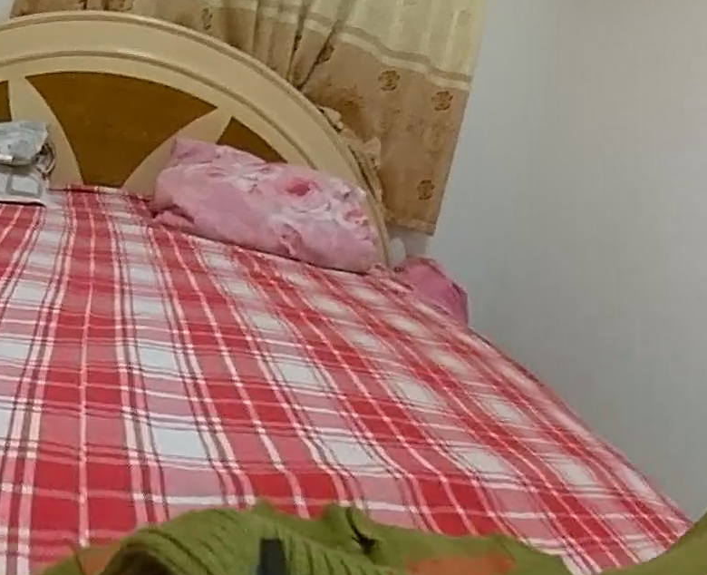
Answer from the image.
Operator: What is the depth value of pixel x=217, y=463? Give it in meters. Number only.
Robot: 0.41
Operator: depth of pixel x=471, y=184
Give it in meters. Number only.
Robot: 2.04
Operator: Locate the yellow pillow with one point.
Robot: no yellow pillow in this image
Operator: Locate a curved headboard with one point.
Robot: x=105, y=60
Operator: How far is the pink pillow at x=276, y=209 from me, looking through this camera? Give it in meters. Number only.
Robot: 1.32
